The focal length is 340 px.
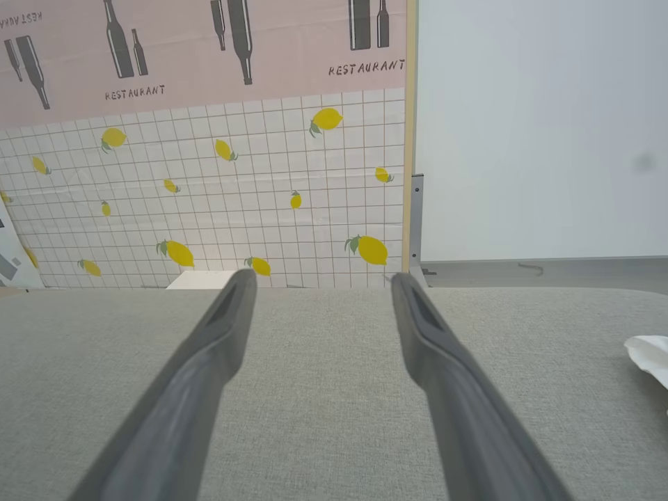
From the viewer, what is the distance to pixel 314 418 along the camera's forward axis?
27.2 centimetres

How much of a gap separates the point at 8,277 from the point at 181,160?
0.883 meters

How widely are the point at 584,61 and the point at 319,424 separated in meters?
1.064

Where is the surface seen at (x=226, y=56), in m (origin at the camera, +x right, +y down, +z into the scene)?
(-0.256, -0.465, 0.797)

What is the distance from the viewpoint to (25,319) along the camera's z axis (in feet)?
1.472

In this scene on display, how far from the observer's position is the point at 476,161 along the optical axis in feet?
3.268

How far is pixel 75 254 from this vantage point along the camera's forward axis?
3.530ft

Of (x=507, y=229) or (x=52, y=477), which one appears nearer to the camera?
(x=52, y=477)

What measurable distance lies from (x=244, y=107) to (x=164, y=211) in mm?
390

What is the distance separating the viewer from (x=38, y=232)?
1053 mm

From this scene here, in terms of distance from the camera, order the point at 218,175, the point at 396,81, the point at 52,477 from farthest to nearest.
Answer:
1. the point at 218,175
2. the point at 396,81
3. the point at 52,477

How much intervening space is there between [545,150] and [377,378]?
93.3 centimetres

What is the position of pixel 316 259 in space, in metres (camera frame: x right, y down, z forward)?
(-0.049, 0.026, 0.986)

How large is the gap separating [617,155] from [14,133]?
1704mm

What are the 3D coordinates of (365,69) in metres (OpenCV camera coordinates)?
(0.072, -0.411, 0.784)

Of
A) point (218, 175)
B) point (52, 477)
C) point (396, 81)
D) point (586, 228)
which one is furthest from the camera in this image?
point (586, 228)

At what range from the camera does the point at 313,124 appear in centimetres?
84.1

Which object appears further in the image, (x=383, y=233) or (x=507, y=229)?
(x=507, y=229)

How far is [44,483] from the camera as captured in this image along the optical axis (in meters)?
0.228

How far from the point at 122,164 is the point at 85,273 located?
44.4 cm

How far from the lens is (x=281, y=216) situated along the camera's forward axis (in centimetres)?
94.6

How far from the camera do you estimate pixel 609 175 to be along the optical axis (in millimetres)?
976
